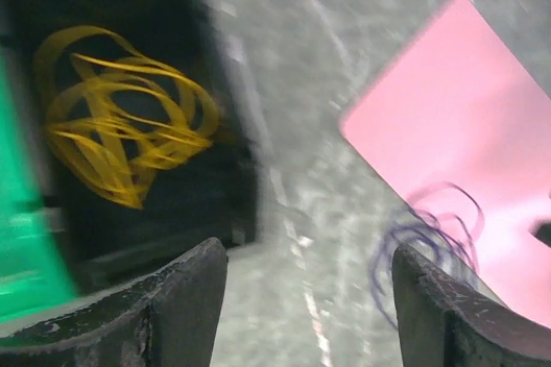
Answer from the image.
Question: Should the robot move its gripper left or right to get away from the black bin at pixel (138, 15)?
[A] right [B] left
Answer: A

Question: which way does the black bin at pixel (138, 15) move in the image to get to the pink clipboard at pixel (455, 121), up or down?
[A] down [B] up
Answer: A

Question: Which direction should the gripper move sideways to give the pink clipboard at pixel (455, 121) a wide berth?
[A] left [B] right
Answer: A

Question: If a person carried the pink clipboard at pixel (455, 121) to the black bin at pixel (138, 15), would they be moving it farther from the camera or closer to the camera?
[A] closer [B] farther
Answer: A

